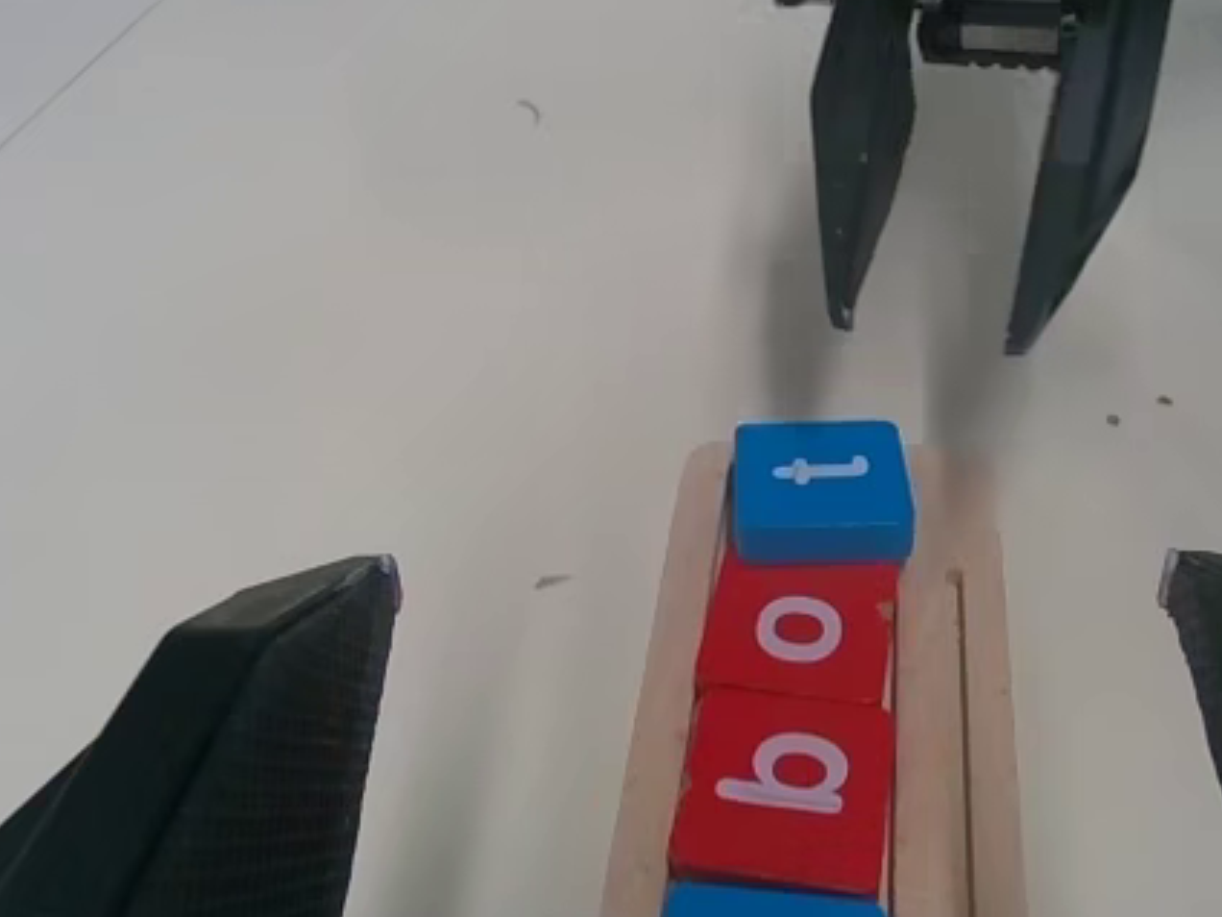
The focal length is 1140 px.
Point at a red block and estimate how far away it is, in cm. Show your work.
Location: (785, 803)
Edge pixels: (685, 781), (888, 802)
Size in pixels = sqrt((888 - 685)^2 + (802 - 781)^2) = 204 px
Actual size ≈ 3.0 cm
Depth = focal length * actual size / size in pixels = 1140 * 3.0 / 204 = 16.8 cm
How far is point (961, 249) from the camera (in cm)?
27.5
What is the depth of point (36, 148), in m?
0.355
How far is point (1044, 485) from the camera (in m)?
0.220
